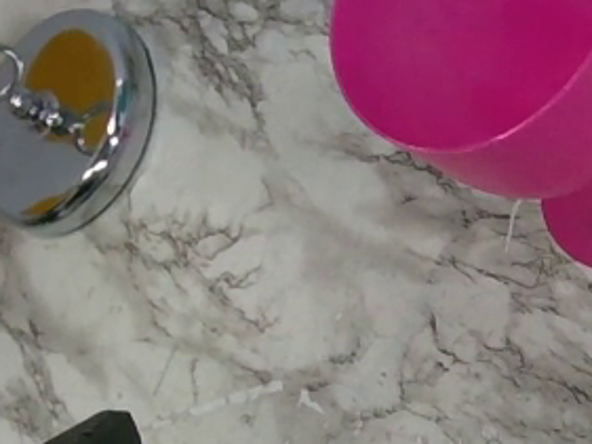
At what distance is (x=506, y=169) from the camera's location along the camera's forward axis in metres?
0.217

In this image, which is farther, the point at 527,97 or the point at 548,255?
the point at 548,255

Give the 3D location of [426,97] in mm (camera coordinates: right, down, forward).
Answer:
(41, -38, 260)

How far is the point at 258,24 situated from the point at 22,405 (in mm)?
274

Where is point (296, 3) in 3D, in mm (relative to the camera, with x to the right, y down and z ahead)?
(2, -121, 485)

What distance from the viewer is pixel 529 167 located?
0.716 ft

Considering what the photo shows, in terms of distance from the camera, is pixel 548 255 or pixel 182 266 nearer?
pixel 548 255

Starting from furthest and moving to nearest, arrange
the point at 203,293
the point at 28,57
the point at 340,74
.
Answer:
the point at 28,57 > the point at 203,293 > the point at 340,74

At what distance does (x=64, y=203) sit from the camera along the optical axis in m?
0.531

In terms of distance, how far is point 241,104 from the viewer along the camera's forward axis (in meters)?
0.489

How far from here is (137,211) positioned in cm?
51.6

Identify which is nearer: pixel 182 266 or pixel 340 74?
pixel 340 74

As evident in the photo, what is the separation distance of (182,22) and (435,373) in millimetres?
282

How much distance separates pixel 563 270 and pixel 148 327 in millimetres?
245

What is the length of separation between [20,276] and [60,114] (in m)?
0.110

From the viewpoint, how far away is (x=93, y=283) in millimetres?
522

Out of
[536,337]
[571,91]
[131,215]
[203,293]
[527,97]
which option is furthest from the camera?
[131,215]

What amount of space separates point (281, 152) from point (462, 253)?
12.8cm

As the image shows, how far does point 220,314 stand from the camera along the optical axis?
0.457 m

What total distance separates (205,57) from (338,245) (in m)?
0.160

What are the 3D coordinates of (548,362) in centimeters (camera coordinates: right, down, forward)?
(10.8, 6.0, 34.2)

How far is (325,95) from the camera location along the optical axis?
454mm

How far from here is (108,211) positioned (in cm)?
53.1
